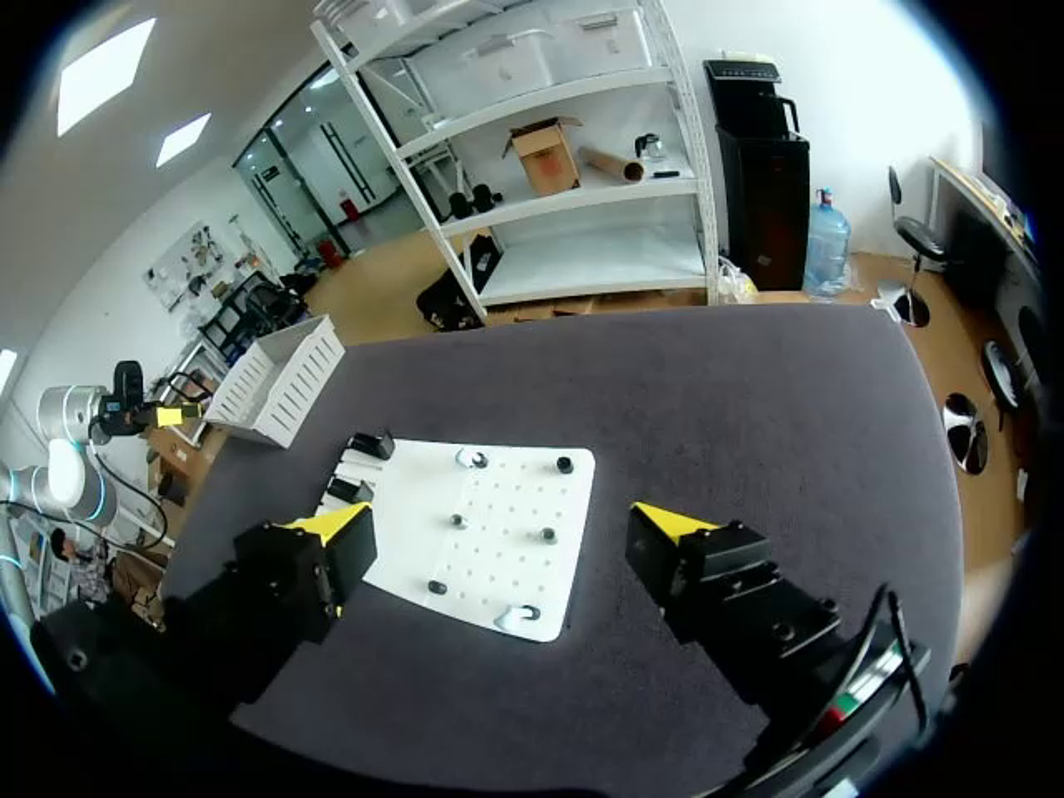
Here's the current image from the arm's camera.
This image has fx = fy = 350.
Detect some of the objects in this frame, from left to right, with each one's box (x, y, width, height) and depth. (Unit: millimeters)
white plastic basket: [204, 316, 140, 133], 438 mm
black plastic clip: [326, 477, 48, 28], 331 mm
white pegboard: [336, 441, 259, 201], 266 mm
black plastic clip: [347, 431, 49, 30], 346 mm
white metal shelf: [441, 163, 257, 75], 1122 mm
white metal shelf: [480, 226, 227, 80], 1414 mm
white plastic hook: [494, 605, 46, 30], 215 mm
cardboard box: [504, 116, 78, 80], 1036 mm
brown cardboard tube: [579, 146, 64, 37], 1060 mm

